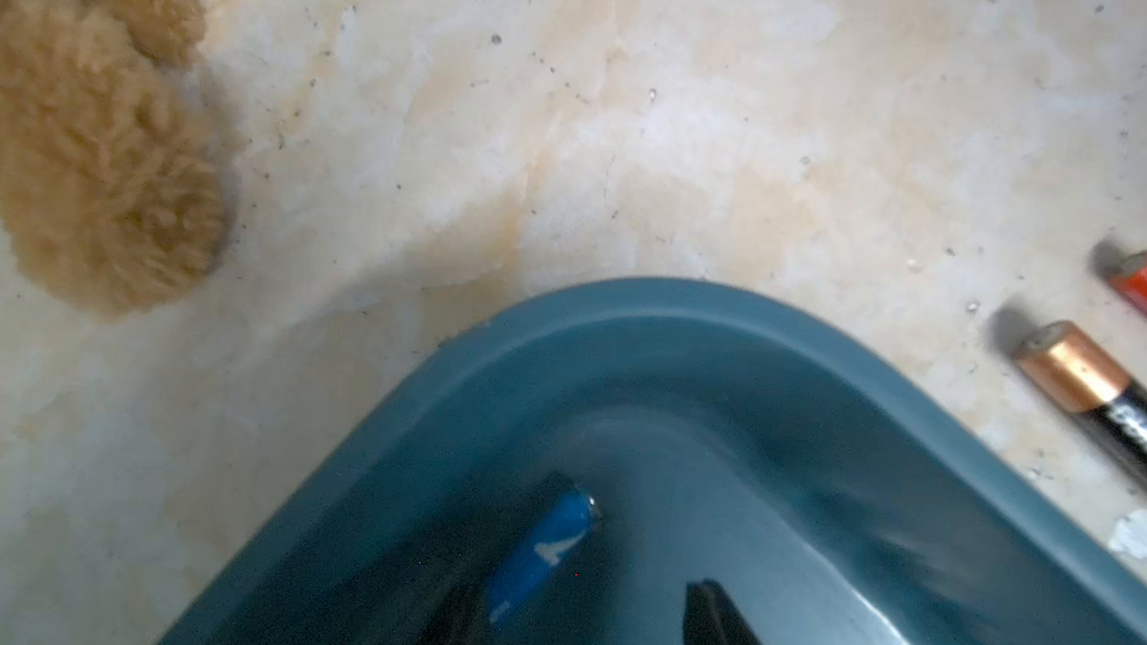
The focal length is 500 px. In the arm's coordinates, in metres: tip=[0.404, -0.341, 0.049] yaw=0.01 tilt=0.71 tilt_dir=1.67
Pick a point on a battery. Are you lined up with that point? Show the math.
Battery: pixel (1065, 363)
Spot straight below the gripper: (608, 571)
Error right in the image ≈ 0.108 m
Error up in the image ≈ 0.044 m
Image right, in the arm's axes = (cos(yaw), sin(yaw)) = (cos(0.01), sin(0.01)) = (1.000, 0.010)
Image up, in the arm's axes = (-sin(yaw), cos(yaw)) = (-0.010, 1.000)
Move = error right × image right + error up × image up = 0.108 × (1.000, 0.010) + 0.044 × (-0.010, 1.000) = (0.108, 0.045) m
New position = tip + move = (0.404, -0.341) + (0.108, 0.045) = (0.512, -0.296) m
Length of the move = √(0.108² + 0.045²) = 0.117 m
Lined up (within 0.02 m)? 0.117 ≥ 0.02, so no
